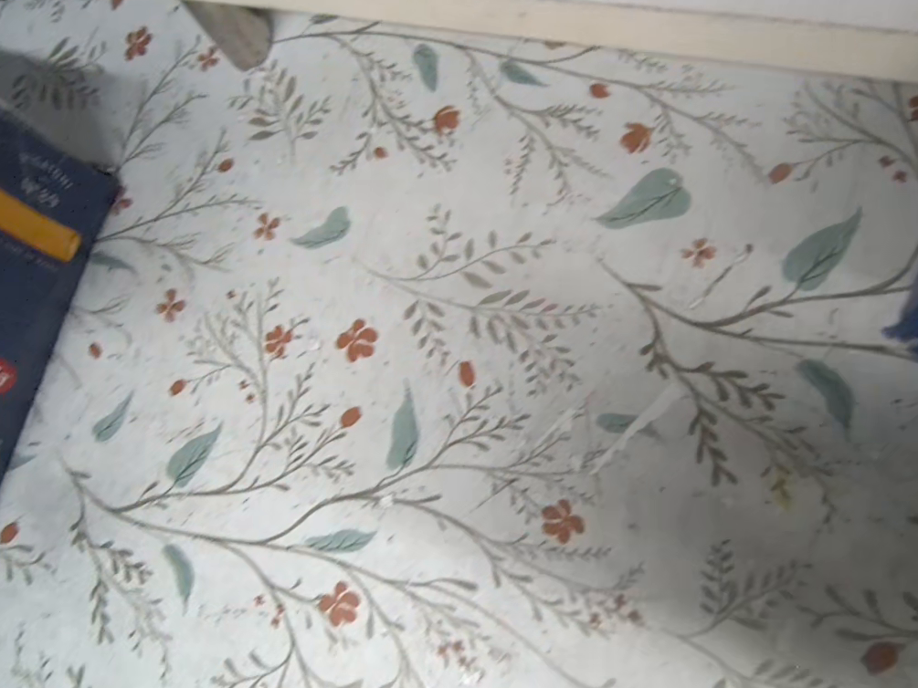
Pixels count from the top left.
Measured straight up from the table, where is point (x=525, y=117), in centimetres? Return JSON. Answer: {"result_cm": 0.0}
